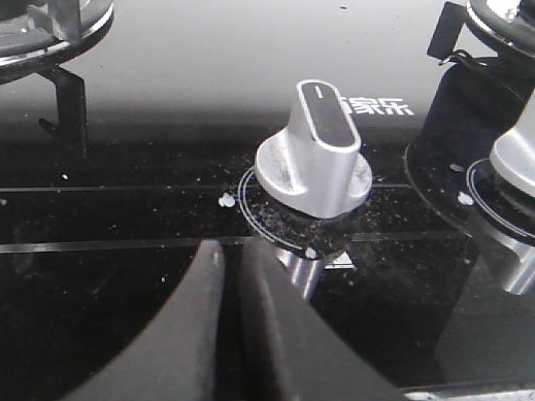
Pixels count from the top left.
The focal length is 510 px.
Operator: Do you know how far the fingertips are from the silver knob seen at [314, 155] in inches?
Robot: About 2.4 in straight-line.
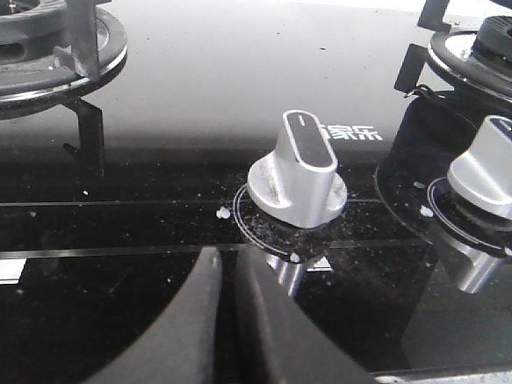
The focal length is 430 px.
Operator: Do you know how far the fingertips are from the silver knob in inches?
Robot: About 2.4 in straight-line.
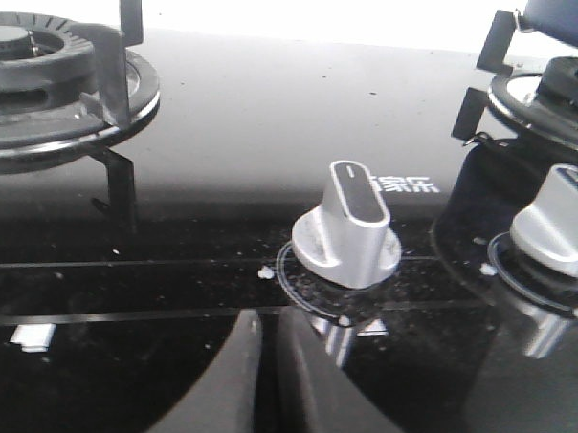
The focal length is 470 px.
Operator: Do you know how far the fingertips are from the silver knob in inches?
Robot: About 2.4 in straight-line.
